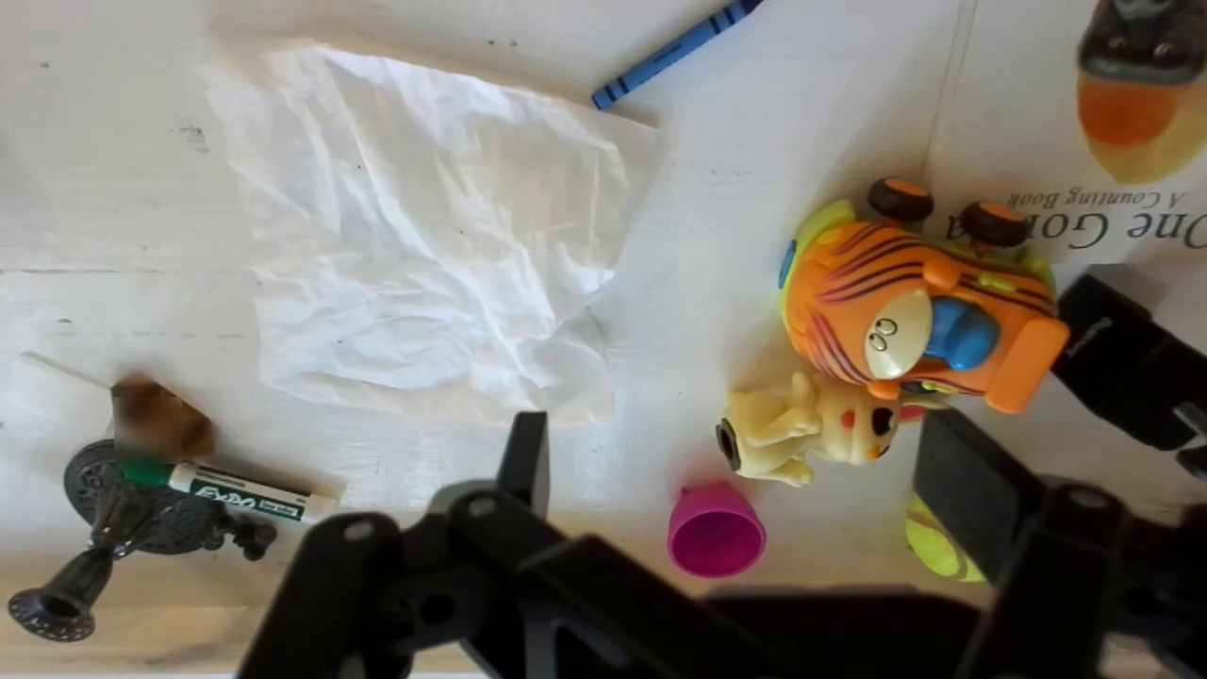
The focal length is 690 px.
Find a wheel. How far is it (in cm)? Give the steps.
Position in the image: (899, 199)
Opposite edges: (869, 192), (933, 208)
Size in the image = sqrt((933 - 869)^2 + (208 - 192)^2) = 66 px
Real size ≈ 2.8 cm
Distance from the camera = focal length * real size / size in the image = 690 * 2.8 / 66 = 29.3 cm
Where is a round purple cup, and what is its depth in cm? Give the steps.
Position in the image: (719, 534)
Opposite edges: (716, 484), (716, 577)
Size in the image = 577 - 484 = 93 px
Real size ≈ 5.9 cm
Distance from the camera = focal length * real size / size in the image = 690 * 5.9 / 93 = 43.8 cm
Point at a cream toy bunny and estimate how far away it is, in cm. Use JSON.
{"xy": [832, 421], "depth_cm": 35.8}
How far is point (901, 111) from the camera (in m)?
0.312
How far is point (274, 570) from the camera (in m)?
0.473
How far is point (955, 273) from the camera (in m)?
0.285
